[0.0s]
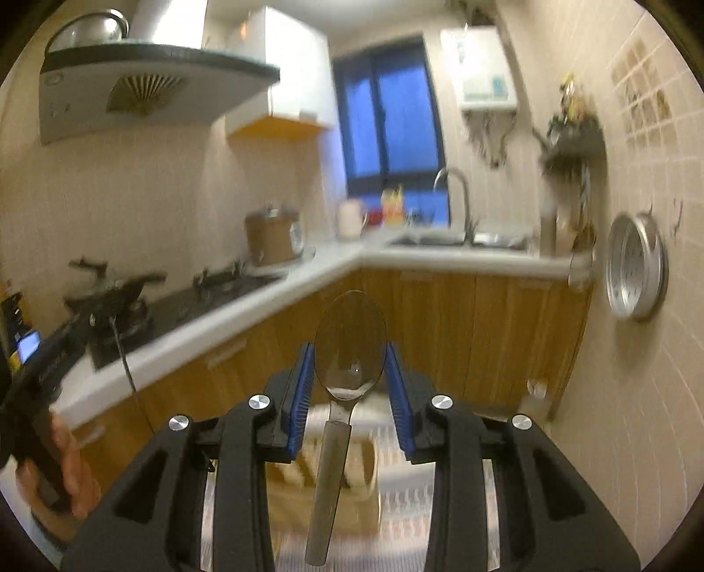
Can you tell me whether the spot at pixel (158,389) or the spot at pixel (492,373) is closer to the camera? Of the spot at pixel (158,389) and the spot at pixel (492,373), nearest the camera position is the spot at pixel (158,389).
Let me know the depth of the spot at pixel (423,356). The spot at pixel (423,356) is at a depth of 1.25 m.
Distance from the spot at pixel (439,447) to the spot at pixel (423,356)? distance from the spot at pixel (423,356) to the spot at pixel (439,447) is roughly 1.26 m
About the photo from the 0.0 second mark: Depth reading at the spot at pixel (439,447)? The distance between the lens and the spot at pixel (439,447) is 0.06 m.
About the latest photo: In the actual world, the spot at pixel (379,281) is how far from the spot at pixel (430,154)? The distance separating the spot at pixel (379,281) and the spot at pixel (430,154) is roughly 0.93 m.
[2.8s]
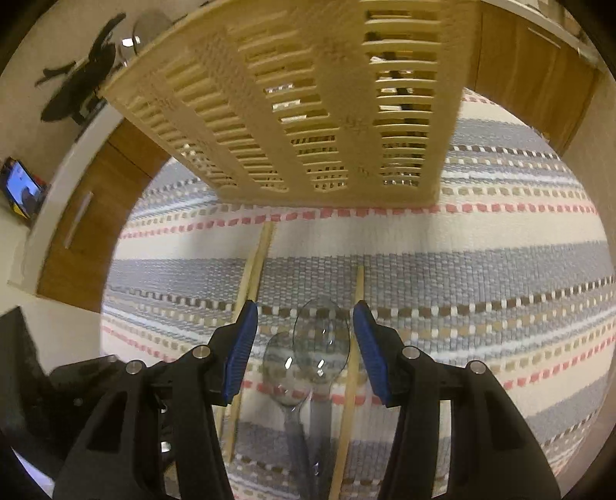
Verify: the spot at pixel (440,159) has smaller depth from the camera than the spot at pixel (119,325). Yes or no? yes
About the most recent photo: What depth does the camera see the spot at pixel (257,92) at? The range from the camera to the spot at pixel (257,92) is 0.08 m.
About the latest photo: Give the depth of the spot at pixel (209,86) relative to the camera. From the lens, the spot at pixel (209,86) is about 0.08 m away.
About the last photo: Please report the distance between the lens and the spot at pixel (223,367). The scene depth at the spot at pixel (223,367) is 0.07 m.
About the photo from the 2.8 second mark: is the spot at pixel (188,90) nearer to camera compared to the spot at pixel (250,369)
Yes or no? yes
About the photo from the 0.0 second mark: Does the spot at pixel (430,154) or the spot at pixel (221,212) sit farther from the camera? Of the spot at pixel (430,154) and the spot at pixel (221,212), the one farther from the camera is the spot at pixel (430,154).
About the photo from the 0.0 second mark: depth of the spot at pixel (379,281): The camera is separated from the spot at pixel (379,281) by 1.23 m.
